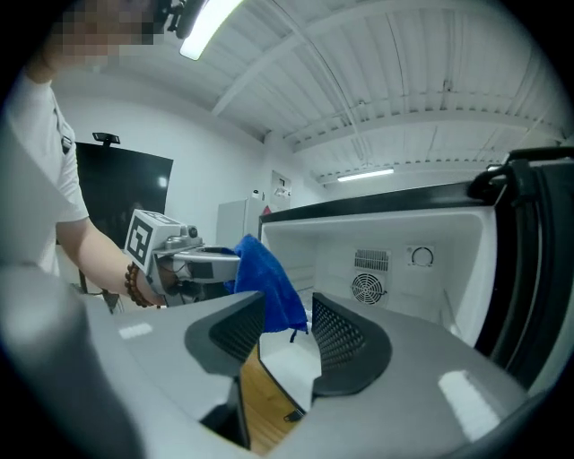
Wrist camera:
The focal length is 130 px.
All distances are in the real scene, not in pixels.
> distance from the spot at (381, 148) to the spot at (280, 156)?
192.7 cm
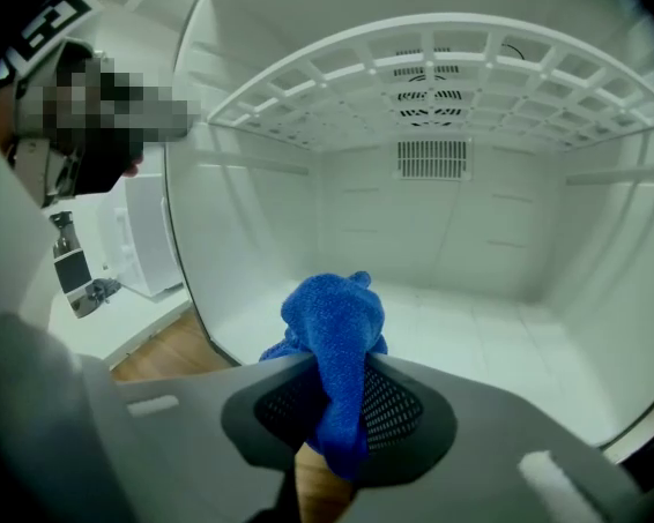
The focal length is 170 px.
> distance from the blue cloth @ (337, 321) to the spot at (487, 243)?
22.6 cm
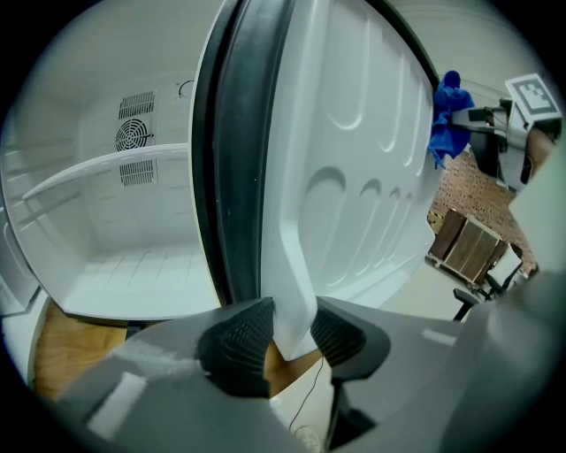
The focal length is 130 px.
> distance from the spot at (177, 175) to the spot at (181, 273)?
20.6 cm
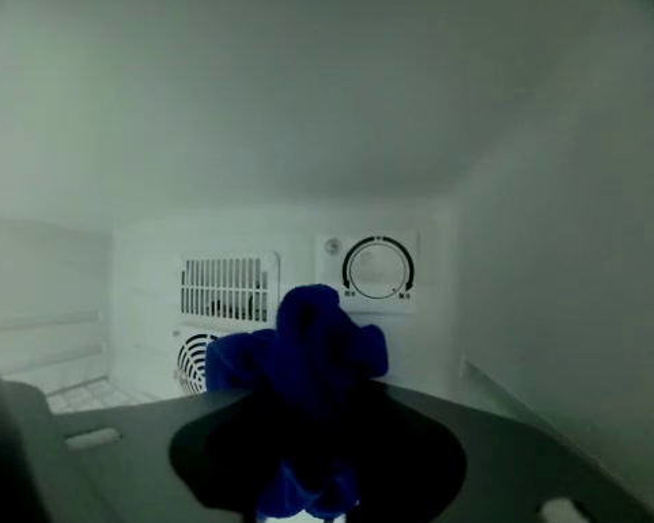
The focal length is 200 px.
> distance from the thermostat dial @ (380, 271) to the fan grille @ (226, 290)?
11.3 cm
